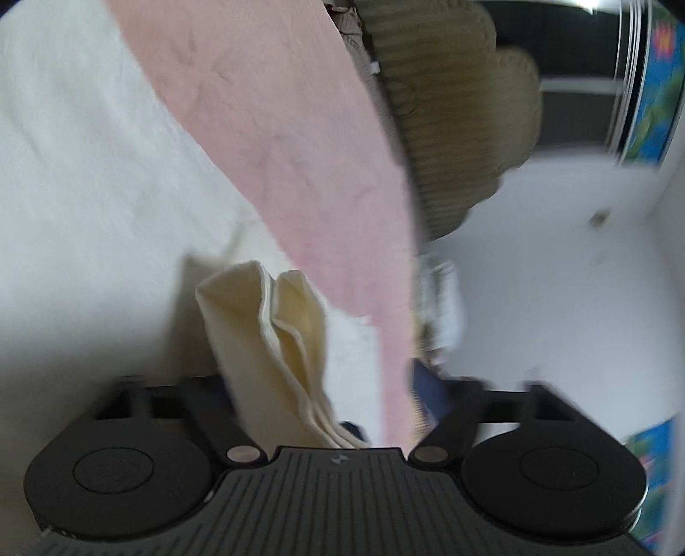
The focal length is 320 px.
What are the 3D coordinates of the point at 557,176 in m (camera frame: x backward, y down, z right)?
(-1.624, -0.734, 1.437)

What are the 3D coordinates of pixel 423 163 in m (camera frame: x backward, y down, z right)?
(-1.635, -0.699, 0.476)

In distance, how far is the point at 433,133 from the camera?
1437 mm

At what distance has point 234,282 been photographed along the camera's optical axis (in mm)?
111

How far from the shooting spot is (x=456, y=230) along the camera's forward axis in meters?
2.238

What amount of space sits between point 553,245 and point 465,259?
0.724 metres

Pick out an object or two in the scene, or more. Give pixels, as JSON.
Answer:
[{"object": "white textured pants", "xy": [86, 193]}]

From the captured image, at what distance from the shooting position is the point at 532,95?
3.677 feet

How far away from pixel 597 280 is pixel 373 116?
2.164 m

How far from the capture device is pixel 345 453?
6.1 centimetres

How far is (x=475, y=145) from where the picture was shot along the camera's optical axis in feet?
4.827

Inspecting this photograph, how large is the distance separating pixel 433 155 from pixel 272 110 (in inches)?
62.30

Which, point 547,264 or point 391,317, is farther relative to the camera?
point 547,264

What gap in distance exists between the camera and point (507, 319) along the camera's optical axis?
193.8 centimetres

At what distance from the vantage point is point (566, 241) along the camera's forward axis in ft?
6.334

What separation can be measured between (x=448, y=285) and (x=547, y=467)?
1.080 meters

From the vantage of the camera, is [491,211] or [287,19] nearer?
[287,19]
